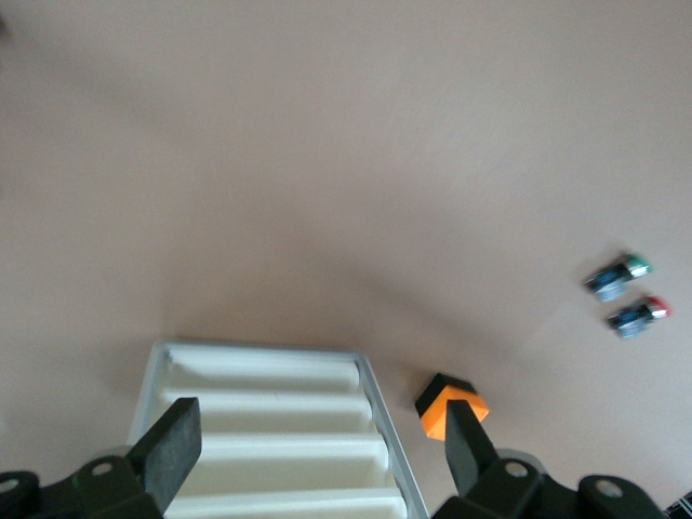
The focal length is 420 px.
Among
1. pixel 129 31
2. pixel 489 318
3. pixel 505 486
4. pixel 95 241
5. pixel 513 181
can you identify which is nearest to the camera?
pixel 505 486

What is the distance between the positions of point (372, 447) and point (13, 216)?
0.47 meters

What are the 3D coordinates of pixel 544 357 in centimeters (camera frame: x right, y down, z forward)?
(32.7, 15.6, 69.8)

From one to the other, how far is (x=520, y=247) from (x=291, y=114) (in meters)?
0.36

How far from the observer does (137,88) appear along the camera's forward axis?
408mm

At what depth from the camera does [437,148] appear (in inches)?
19.46

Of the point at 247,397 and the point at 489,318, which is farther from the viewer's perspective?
the point at 489,318

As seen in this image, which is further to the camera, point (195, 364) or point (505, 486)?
point (195, 364)

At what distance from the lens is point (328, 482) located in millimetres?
457

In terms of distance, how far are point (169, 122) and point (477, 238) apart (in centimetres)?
39.8

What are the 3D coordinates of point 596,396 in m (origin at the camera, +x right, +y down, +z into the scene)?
(0.461, 0.247, 0.776)

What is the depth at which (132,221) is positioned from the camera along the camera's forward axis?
46.7 centimetres

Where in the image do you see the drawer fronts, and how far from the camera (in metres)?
(271,434), 0.497 metres

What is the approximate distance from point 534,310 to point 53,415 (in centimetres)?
70.9

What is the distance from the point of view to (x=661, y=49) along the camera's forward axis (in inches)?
19.19

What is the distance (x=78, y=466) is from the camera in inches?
24.39

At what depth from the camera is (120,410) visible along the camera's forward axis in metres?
0.59

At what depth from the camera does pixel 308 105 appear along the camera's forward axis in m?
0.45
